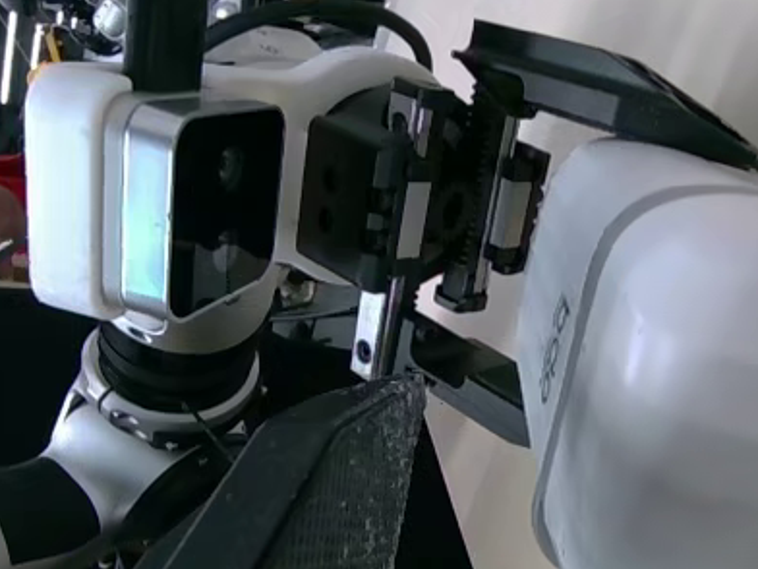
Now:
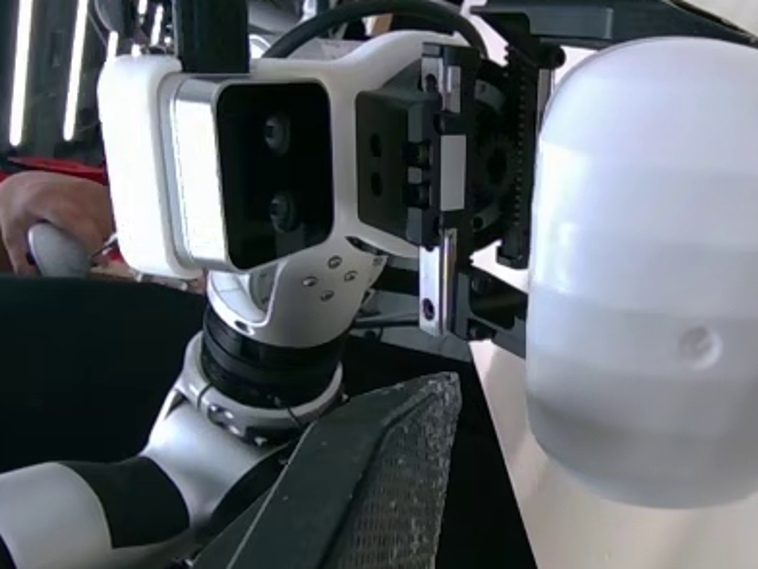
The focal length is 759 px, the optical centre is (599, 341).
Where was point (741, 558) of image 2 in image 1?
out of view
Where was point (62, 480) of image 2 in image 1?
out of view
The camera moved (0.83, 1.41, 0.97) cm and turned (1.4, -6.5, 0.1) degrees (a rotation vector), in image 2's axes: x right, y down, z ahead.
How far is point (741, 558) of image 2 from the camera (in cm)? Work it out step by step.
Same point in image 1: out of view, so can't triangulate
Depth by eye ≈ 18.6 cm
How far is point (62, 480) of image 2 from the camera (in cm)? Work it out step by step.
Same point in image 1: out of view, so can't triangulate
Depth by eye ≈ 30.9 cm
